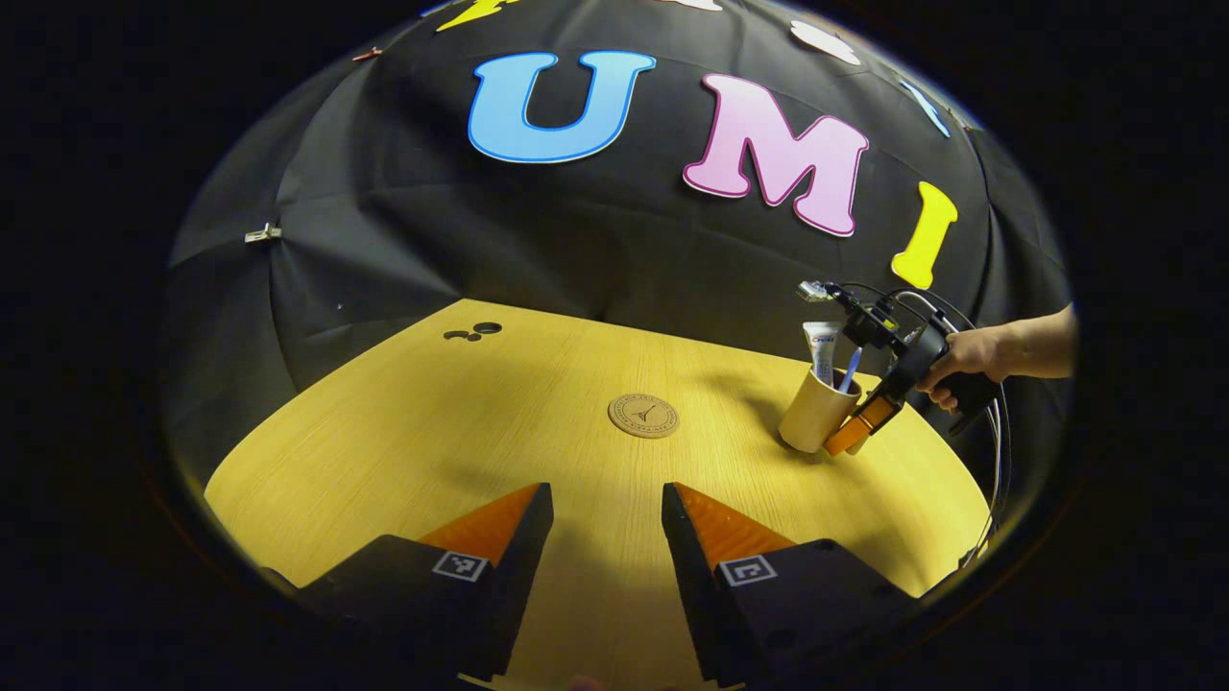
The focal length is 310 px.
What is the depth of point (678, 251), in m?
0.52
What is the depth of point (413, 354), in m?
0.40
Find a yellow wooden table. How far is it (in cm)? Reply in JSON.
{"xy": [432, 452], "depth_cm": 24.7}
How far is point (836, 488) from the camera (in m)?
0.27
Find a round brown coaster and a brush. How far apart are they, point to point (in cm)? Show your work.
Round brown coaster: pixel (642, 416), depth ≈ 37.2 cm
Brush: pixel (851, 369), depth ≈ 29.2 cm
Gap in the image plane ≈ 26.2 cm
Depth gap = 37.2 − 29.2 = 8.0 cm
Distance = √(gap in the image plane² + depth gap²) = √(26.2² + 8.0²) = 27.4 cm
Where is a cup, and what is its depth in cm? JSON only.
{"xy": [812, 414], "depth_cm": 30.9}
